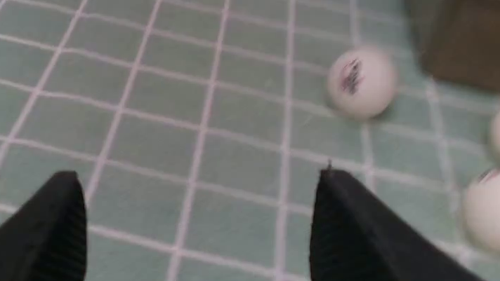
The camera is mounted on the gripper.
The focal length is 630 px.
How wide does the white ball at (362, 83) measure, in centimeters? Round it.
That'd be about 4 cm.
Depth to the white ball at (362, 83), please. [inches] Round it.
14 in from the camera.
